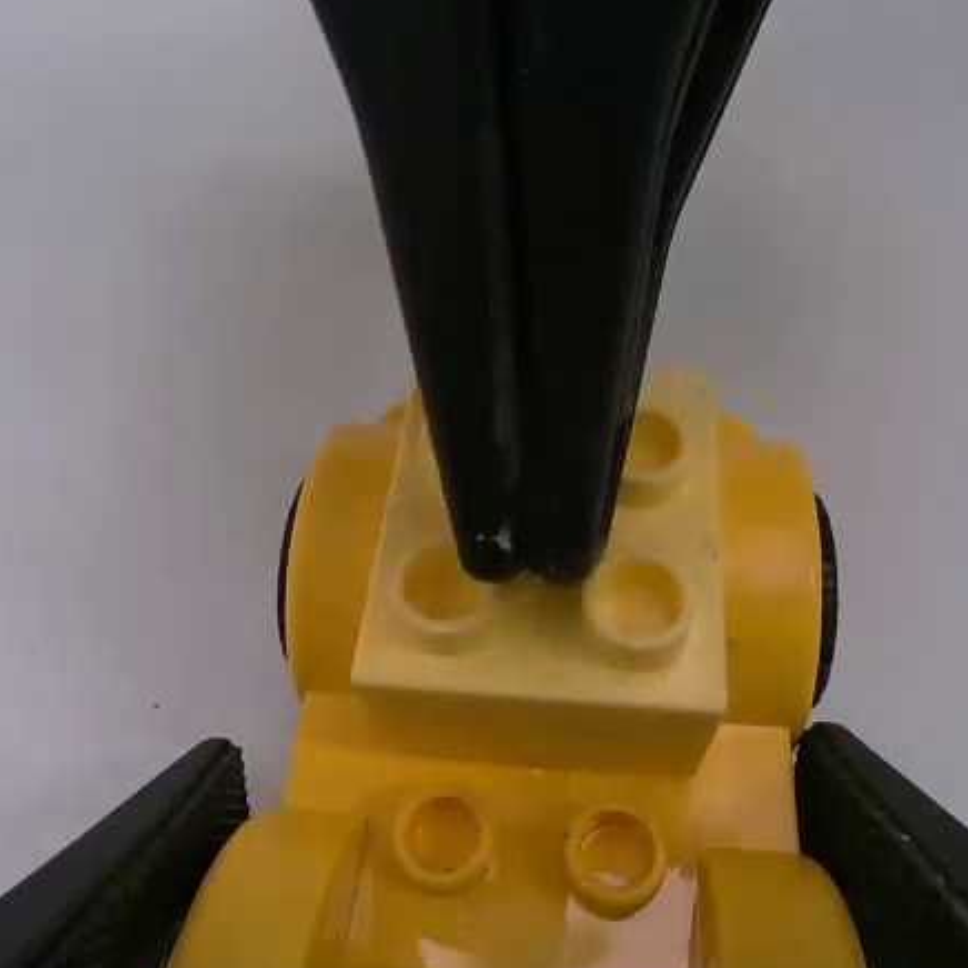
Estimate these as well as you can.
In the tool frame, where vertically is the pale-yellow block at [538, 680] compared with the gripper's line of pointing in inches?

1.0 in up relative to the gripper axis.

